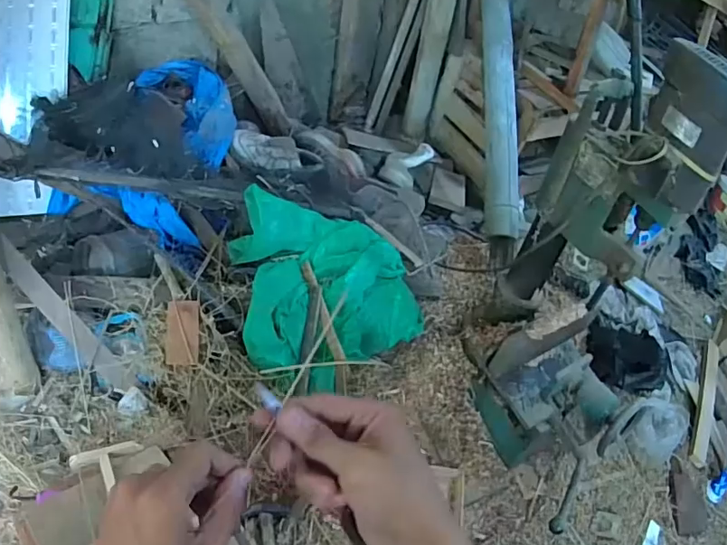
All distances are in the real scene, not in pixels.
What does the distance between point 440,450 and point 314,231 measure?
453mm

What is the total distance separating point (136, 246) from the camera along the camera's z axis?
1028mm

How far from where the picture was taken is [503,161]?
127.5cm

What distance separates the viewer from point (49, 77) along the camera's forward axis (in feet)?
3.24

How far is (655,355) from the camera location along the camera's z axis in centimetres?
105.8

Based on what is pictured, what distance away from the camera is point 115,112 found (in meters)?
0.93

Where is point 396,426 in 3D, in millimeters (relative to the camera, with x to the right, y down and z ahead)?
(22, 92, 331)

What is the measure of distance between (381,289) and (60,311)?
566mm

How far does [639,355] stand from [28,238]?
1.31 m

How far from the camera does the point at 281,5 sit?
4.551ft

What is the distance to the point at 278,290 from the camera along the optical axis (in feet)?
3.10

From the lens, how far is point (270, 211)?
96.0 cm

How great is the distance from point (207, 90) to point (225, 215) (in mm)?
388

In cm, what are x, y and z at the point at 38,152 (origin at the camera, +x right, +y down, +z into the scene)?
(-52.0, -21.6, 79.5)

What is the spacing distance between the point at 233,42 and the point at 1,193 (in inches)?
24.70

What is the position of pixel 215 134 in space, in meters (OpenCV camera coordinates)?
(-0.315, -0.312, 1.185)

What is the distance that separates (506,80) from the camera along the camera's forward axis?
1341mm

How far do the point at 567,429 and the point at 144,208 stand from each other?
0.86 meters
